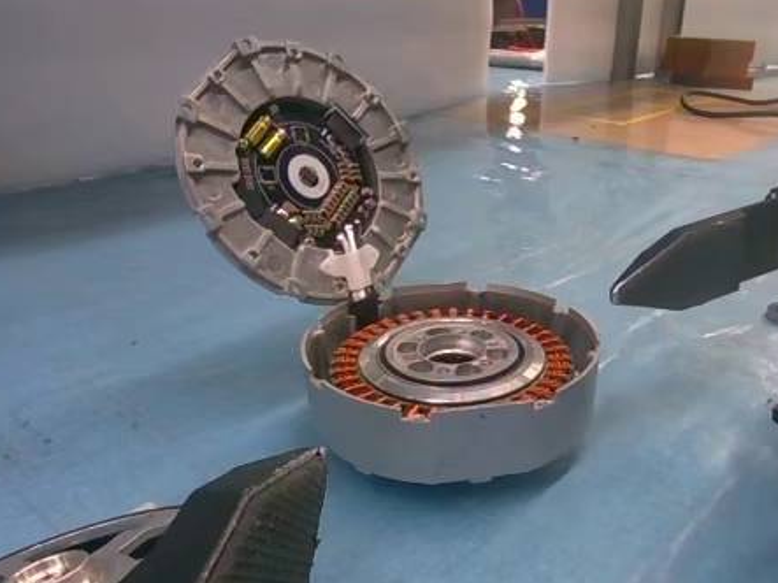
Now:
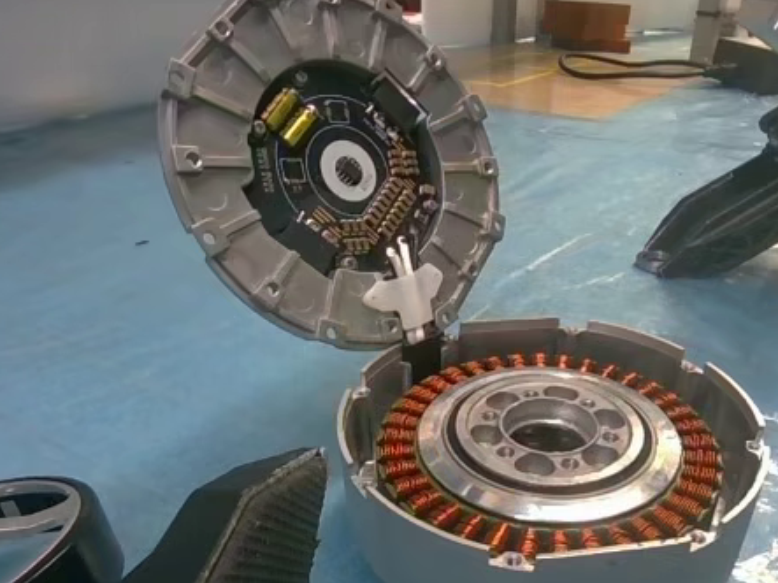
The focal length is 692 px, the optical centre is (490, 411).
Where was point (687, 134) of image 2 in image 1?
out of view
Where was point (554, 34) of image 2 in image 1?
[673, 70]
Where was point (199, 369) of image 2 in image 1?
hidden
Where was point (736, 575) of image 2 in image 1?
out of view
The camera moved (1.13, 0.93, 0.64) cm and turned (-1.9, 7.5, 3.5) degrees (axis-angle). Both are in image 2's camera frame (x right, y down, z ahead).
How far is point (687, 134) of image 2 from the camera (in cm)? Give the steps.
In image 1: out of view, so can't triangulate
Depth by eye: about 56.7 cm
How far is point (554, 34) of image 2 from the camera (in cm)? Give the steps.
In image 1: (673, 70)
Lens distortion: too large to triangulate
Depth by eye: about 96.3 cm
